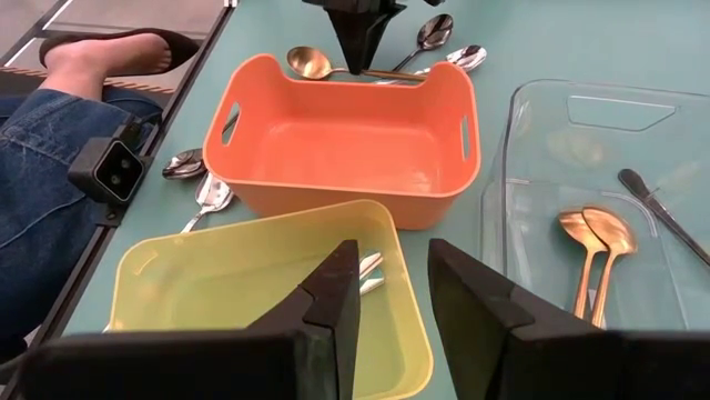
* **forward TCP travel left to the dark utensil near (666,222):** 0.19 metres
